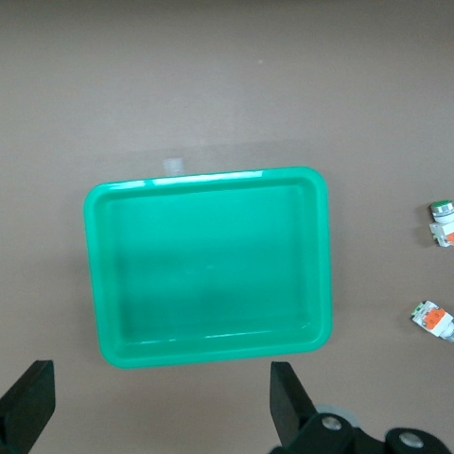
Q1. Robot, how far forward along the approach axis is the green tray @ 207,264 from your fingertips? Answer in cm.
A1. 36.7 cm along the approach axis.

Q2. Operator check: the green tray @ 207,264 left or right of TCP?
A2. Right, no doubt.

